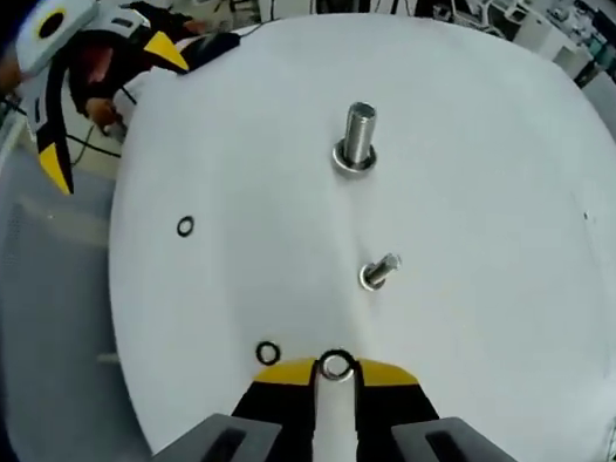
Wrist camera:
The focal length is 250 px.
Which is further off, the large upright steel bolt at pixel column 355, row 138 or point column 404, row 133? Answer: point column 404, row 133
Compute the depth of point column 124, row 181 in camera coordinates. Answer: ~0.232 meters
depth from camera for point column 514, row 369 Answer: ~0.137 meters
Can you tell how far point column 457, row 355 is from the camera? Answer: ~0.150 meters
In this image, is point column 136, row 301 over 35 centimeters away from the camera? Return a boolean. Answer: false
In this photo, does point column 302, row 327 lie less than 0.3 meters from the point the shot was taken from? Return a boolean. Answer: true
